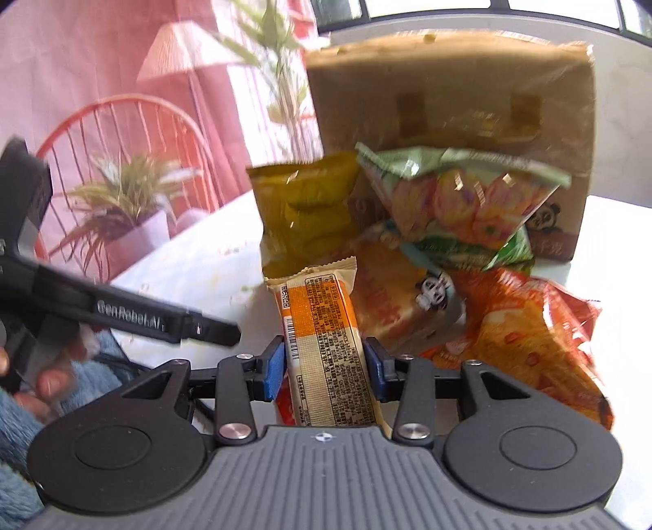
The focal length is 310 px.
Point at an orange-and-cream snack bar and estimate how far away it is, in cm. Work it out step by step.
Pixel: (321, 338)
Endpoints: (286, 351), (361, 341)
Size in the image = sqrt((361 - 286)^2 + (351 - 341)^2) = 76 px
Physical size: about 3.2 cm
Depth = focal length * physical size / size in the image = 310 * 3.2 / 76 = 13.1 cm
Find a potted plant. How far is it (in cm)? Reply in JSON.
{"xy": [119, 203], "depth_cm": 44.8}
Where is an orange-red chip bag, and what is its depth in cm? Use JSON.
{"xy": [525, 334], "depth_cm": 13.5}
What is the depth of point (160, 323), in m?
0.144
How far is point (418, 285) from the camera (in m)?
0.212
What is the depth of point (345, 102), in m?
0.280
